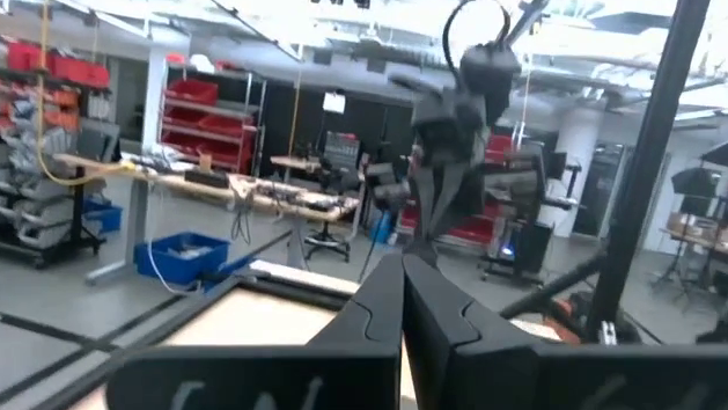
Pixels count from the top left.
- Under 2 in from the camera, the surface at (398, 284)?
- nope
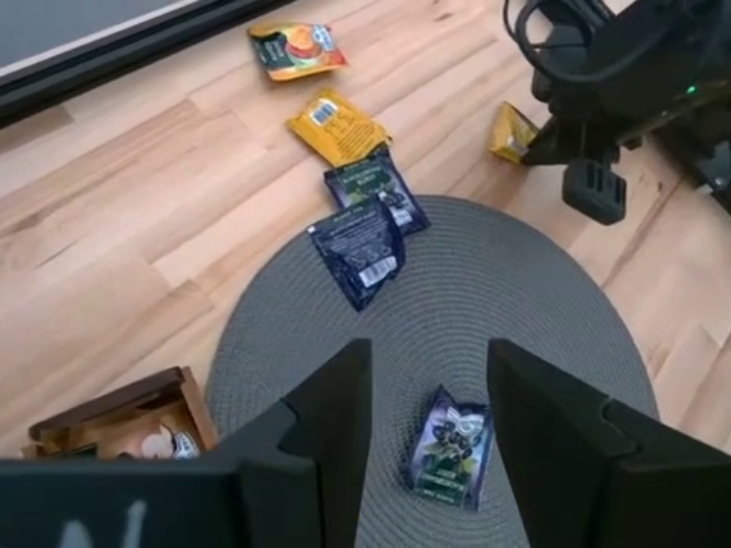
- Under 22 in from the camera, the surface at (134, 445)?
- yep
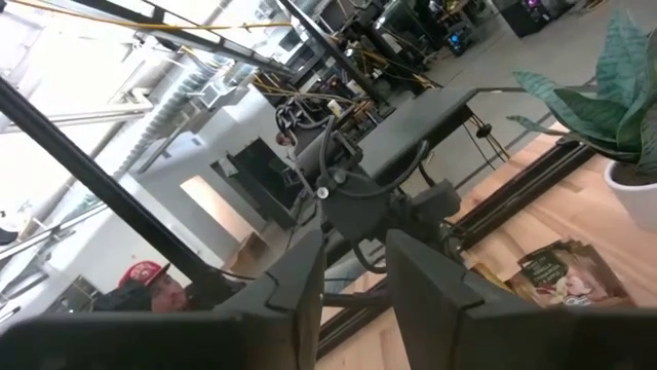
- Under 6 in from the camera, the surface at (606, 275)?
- nope
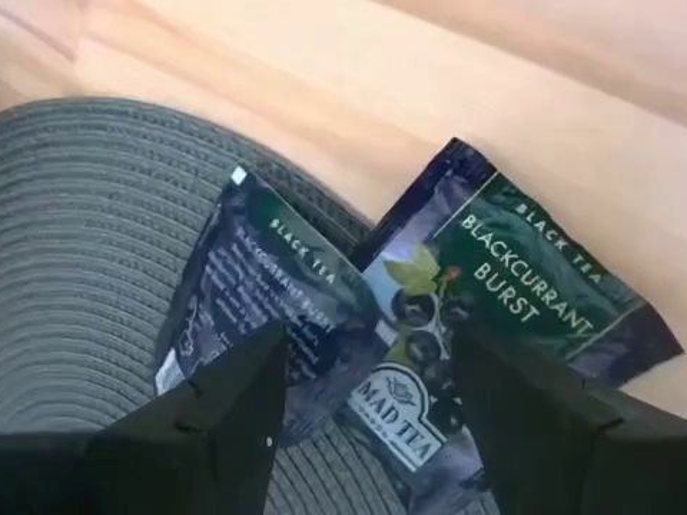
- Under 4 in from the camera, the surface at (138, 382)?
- nope
